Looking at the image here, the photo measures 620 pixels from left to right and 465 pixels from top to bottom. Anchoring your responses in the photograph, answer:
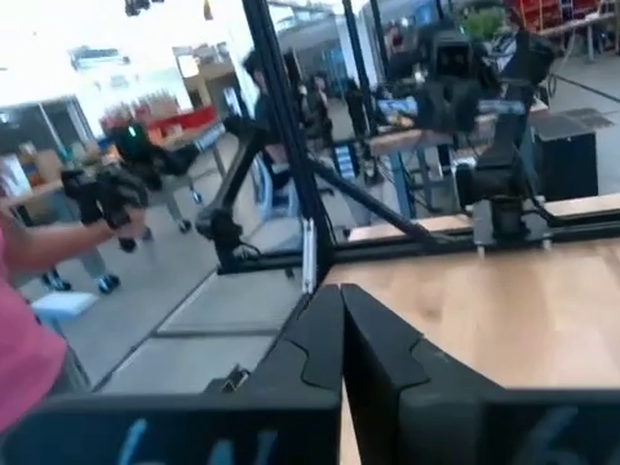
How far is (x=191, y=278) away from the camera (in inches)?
134.33

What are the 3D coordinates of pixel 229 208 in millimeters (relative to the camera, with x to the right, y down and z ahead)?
(-182, -54, 947)

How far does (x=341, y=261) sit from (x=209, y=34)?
4739 mm

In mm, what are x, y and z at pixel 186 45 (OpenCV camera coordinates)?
(-1397, -2116, 4709)

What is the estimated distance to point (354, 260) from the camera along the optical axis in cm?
88.0

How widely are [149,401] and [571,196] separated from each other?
2.64 meters

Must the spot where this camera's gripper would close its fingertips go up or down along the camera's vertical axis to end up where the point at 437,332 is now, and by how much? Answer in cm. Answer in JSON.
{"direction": "down", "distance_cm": 12.4}

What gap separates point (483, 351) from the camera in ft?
1.76

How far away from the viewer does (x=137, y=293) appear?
3416mm

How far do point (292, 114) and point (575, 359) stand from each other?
0.59 meters

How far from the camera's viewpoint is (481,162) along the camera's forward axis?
0.72 m

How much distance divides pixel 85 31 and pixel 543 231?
492.0 cm

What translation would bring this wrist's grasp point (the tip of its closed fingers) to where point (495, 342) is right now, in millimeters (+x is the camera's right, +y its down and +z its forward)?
(231, 125, 435)

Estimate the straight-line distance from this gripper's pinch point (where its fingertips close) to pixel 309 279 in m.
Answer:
0.72

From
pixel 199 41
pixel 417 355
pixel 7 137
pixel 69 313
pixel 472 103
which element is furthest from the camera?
pixel 199 41

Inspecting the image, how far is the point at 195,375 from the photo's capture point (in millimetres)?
2154

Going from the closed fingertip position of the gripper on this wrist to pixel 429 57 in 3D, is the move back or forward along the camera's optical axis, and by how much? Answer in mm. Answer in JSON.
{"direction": "forward", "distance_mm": 428}

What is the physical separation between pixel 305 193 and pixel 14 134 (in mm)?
4403

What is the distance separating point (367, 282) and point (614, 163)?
299.2 cm

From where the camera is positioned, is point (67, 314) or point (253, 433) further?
point (67, 314)

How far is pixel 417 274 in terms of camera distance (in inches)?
29.87

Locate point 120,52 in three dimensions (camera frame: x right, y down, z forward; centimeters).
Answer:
(-202.6, -193.1, 443.5)

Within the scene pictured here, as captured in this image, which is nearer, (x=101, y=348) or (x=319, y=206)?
(x=319, y=206)

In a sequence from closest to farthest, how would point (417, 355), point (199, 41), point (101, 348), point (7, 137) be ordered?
1. point (417, 355)
2. point (101, 348)
3. point (7, 137)
4. point (199, 41)

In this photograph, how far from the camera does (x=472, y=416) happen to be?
0.05m

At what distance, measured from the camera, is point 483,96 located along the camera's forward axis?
50.2cm

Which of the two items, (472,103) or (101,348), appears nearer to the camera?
(472,103)
